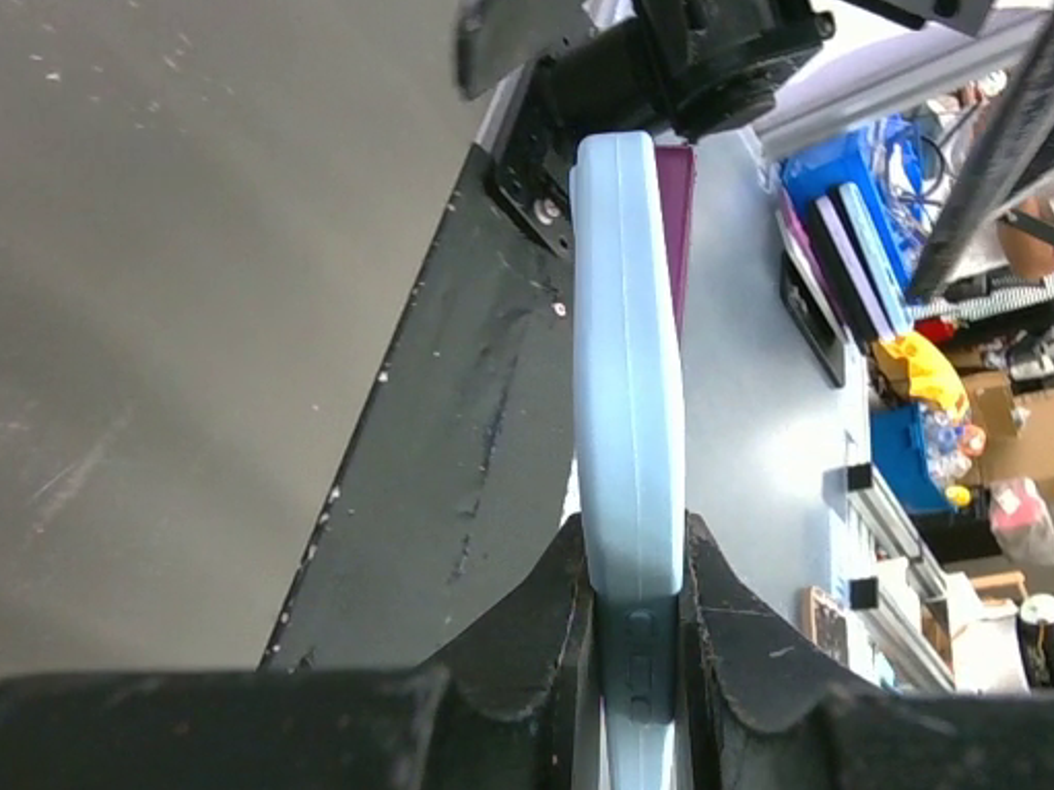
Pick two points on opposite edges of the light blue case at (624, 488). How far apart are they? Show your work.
Actual span ~ 1.2 cm
Opposite edges: (580, 491), (683, 485)
Span in pixels = sqrt((683 - 580)**2 + (491 - 485)**2) = 103 px
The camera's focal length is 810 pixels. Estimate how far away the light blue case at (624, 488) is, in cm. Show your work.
Distance = focal length * actual span / span in pixels = 810 * 1.2 / 103 = 9.4 cm
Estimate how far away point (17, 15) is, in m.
0.228
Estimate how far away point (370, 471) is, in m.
0.298
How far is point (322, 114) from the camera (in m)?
0.319
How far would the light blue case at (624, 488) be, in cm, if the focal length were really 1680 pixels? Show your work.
Distance = focal length * actual span / span in pixels = 1680 * 1.2 / 103 = 19.6 cm
